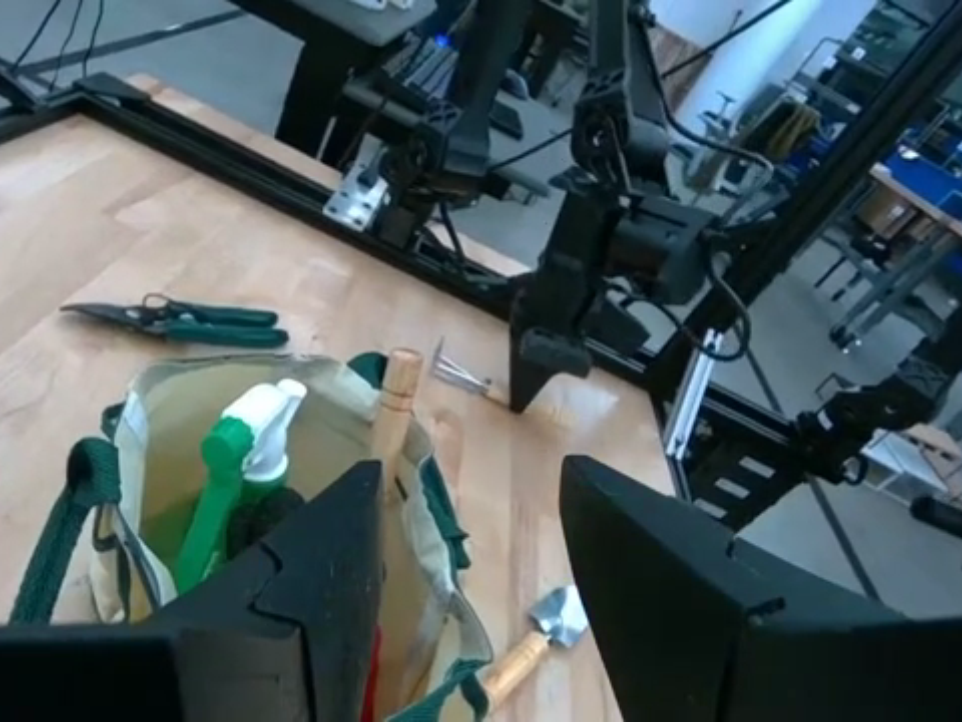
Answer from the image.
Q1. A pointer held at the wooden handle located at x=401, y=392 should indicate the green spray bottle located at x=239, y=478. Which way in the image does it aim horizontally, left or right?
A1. left

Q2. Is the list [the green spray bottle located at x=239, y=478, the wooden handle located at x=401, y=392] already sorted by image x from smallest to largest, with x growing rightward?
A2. yes

